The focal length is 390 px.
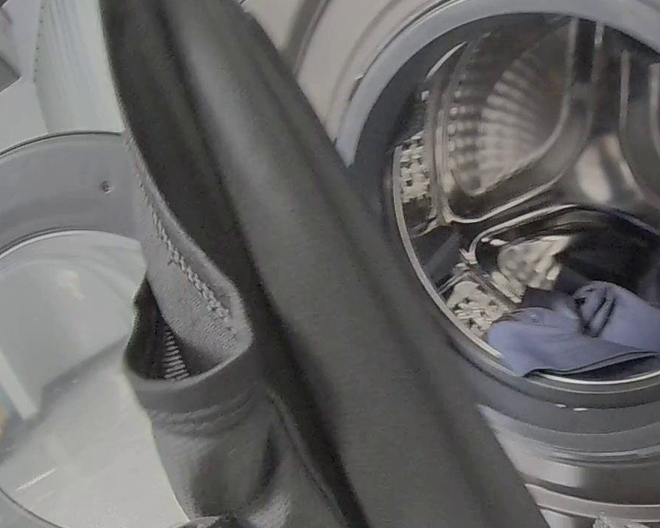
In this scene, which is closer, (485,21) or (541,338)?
(485,21)

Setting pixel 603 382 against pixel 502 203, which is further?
pixel 502 203

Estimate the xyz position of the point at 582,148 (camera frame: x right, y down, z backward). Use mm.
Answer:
(289, -146, -393)

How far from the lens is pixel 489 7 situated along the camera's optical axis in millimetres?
174

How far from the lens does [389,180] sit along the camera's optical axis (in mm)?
340

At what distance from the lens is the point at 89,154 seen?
0.980ft

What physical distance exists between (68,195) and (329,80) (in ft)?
0.737

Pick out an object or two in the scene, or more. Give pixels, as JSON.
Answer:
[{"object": "blue garment", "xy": [596, 330]}]

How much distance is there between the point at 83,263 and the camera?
30.3cm

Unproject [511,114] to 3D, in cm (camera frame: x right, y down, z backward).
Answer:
(22.2, -19.8, -44.9)

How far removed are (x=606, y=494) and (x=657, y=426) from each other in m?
0.087

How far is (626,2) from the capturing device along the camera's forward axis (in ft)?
0.416

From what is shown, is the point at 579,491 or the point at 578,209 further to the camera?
the point at 578,209

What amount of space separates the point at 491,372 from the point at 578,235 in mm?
273

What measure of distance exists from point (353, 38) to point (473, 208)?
370 mm

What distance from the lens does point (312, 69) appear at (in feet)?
0.946

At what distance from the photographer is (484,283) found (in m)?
0.571

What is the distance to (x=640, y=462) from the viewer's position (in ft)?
0.628
